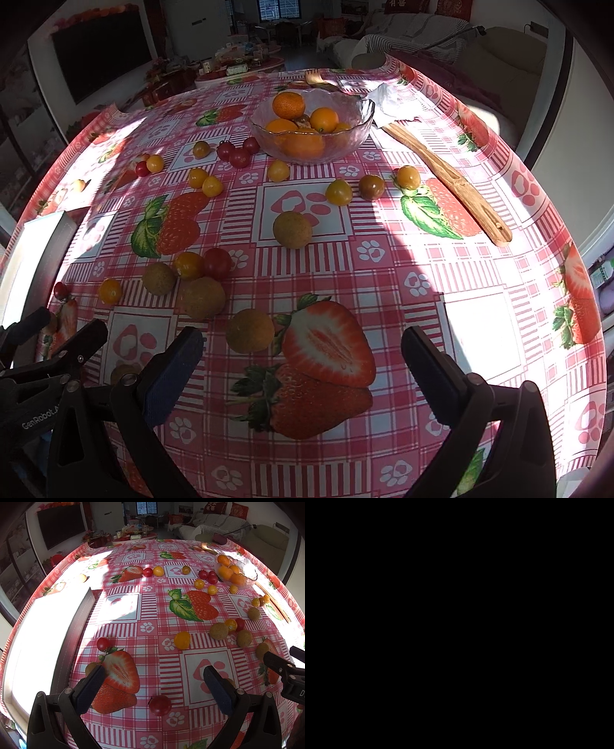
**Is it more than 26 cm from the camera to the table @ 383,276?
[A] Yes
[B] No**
[B] No

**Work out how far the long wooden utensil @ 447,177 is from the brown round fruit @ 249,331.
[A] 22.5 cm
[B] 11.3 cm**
[A] 22.5 cm

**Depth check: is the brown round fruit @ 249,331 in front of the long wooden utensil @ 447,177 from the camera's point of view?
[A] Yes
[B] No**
[A] Yes

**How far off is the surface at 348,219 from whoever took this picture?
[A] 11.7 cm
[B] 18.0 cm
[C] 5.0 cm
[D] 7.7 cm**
[B] 18.0 cm

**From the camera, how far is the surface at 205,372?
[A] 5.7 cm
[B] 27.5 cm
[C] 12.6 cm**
[C] 12.6 cm

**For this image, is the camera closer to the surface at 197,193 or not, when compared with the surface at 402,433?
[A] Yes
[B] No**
[B] No

